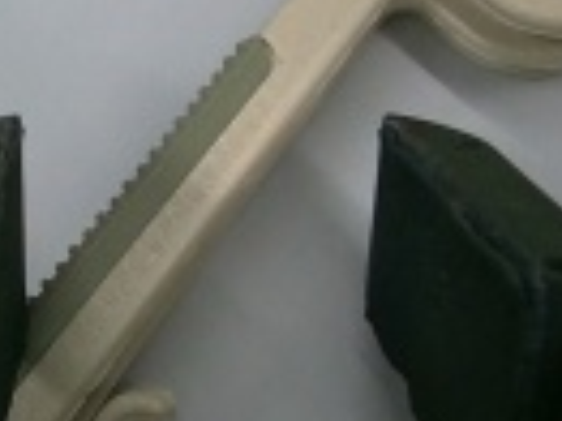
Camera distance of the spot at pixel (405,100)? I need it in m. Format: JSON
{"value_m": 0.129}
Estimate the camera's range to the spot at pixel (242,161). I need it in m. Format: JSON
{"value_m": 0.124}
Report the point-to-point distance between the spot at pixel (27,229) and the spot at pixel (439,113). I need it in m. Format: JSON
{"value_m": 0.058}
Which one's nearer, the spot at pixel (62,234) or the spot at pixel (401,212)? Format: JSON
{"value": "spot at pixel (401,212)"}
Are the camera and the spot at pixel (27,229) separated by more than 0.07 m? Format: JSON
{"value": true}
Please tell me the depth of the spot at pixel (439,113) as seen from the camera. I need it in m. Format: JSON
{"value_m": 0.128}
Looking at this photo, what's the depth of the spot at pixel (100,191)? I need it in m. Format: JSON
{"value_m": 0.128}
